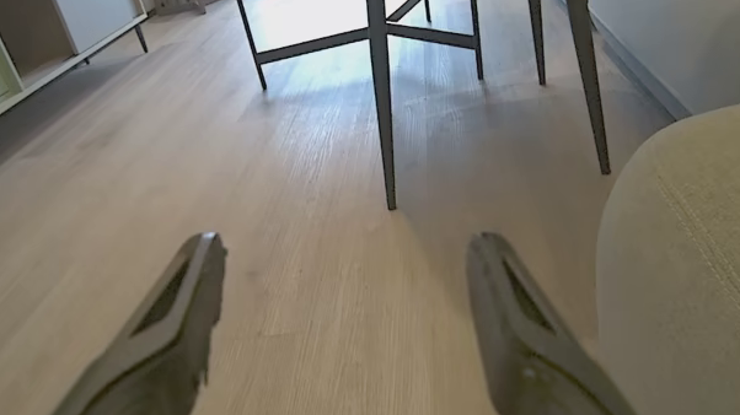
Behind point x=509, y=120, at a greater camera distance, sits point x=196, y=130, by 0.4m.
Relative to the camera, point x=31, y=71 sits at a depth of 2.1m.
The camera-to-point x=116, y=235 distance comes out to 1.3m.
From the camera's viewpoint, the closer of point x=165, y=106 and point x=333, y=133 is point x=333, y=133.
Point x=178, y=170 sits 1.5m from the camera.
